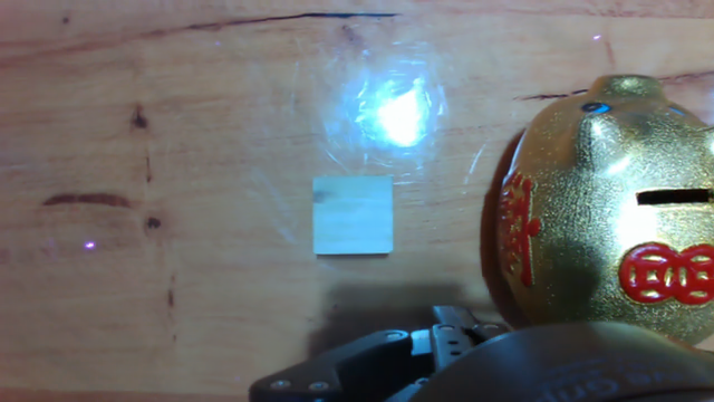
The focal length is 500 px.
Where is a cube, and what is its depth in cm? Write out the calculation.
Position in the image: (351, 214)
Edge pixels: (312, 214), (393, 214)
Size in the image = 393 − 312 = 81 px
Real size ≈ 5.0 cm
Depth = focal length × real size ÷ size in the image = 500 × 5.0 ÷ 81 = 30.9 cm
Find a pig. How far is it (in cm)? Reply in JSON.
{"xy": [608, 207], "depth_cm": 24.5}
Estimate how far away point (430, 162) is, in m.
0.360
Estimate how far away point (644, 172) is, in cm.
24.4
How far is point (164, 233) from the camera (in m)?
0.362
